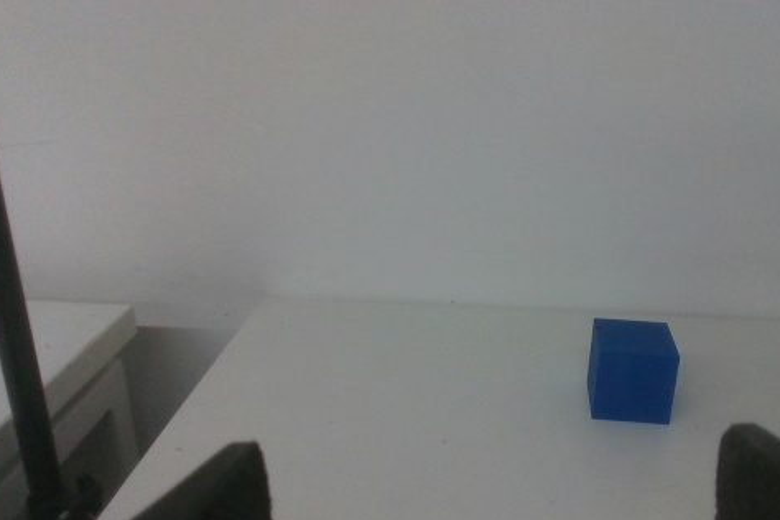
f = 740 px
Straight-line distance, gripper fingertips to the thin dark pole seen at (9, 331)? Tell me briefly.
The thin dark pole seen at (9, 331) is 42 centimeters away.
